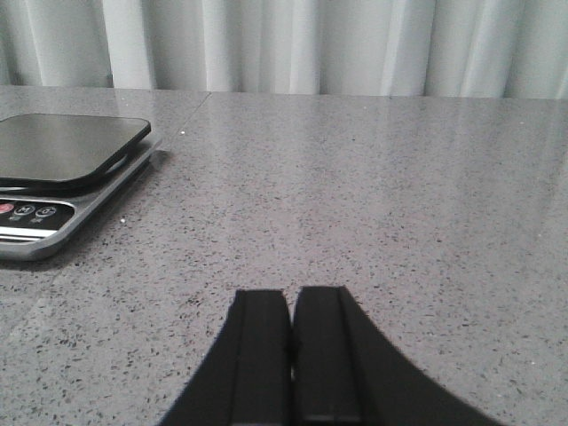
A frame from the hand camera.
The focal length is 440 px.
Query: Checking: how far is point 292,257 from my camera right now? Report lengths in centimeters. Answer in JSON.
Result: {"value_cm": 28.5}
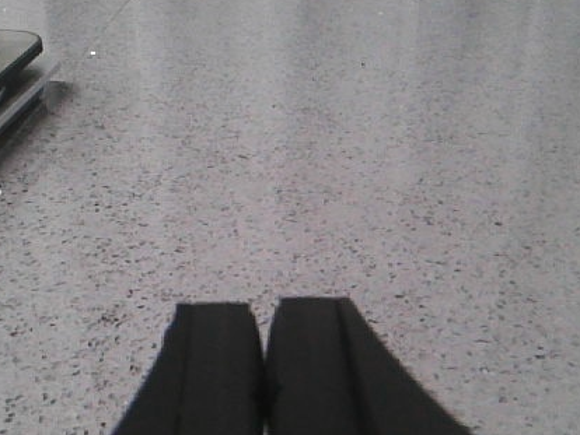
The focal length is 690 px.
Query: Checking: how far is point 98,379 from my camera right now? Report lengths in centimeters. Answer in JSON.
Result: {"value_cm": 22.2}
